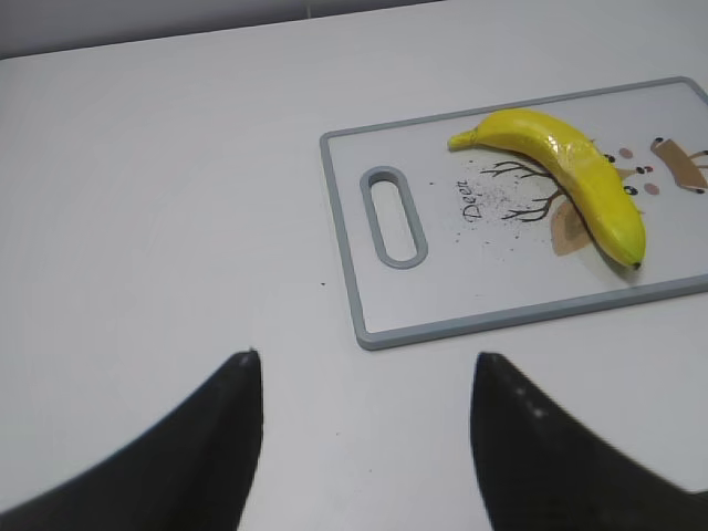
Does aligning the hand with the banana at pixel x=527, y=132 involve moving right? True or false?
True
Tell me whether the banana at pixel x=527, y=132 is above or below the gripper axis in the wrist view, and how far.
0.5cm up
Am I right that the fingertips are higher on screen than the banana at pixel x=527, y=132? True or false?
False
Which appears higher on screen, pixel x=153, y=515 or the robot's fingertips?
The robot's fingertips
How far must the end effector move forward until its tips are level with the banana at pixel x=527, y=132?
35.7cm
